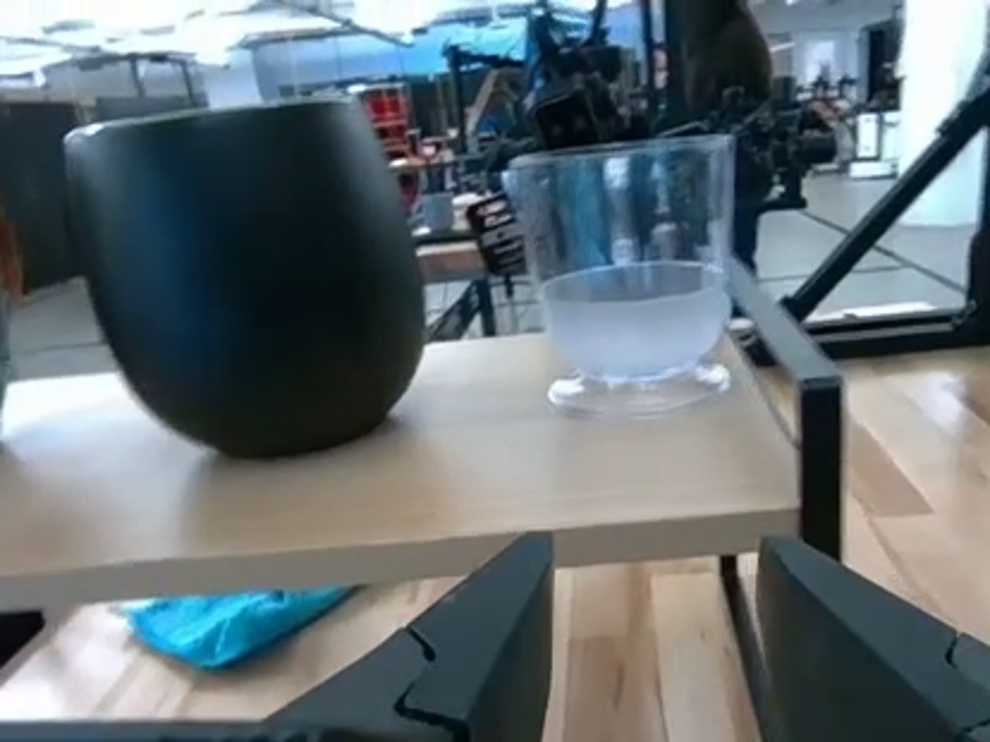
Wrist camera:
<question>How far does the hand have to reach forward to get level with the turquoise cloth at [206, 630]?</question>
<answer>Approximately 9.9 inches.</answer>
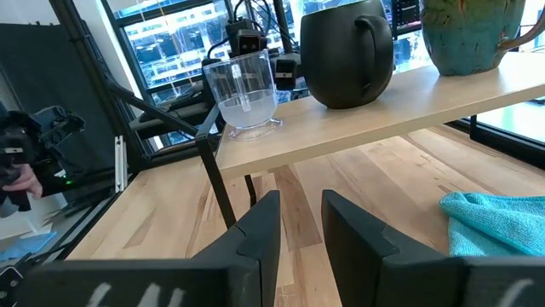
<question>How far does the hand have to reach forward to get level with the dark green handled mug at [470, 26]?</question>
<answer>Approximately 8.9 inches.</answer>
